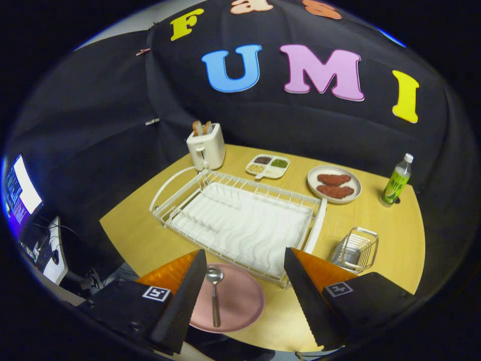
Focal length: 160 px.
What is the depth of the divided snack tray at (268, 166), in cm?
61.7
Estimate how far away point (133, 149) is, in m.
0.82
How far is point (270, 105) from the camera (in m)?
0.65
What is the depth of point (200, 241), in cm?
37.8
